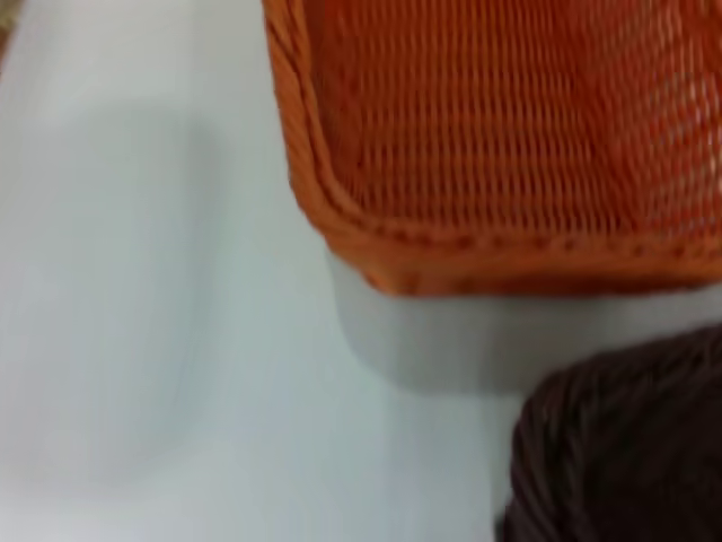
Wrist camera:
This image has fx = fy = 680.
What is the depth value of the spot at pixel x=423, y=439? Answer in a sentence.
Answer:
That's 26.4 cm.
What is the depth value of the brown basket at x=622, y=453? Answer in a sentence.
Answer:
That's 26.2 cm.
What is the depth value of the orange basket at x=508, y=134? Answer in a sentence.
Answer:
That's 33.5 cm.
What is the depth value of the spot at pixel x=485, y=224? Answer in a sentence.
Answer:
That's 30.4 cm.
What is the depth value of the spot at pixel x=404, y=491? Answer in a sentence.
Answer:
That's 25.3 cm.
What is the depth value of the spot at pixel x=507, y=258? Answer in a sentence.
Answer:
That's 20.4 cm.
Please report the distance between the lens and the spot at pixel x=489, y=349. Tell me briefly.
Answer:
Roughly 28.7 cm.
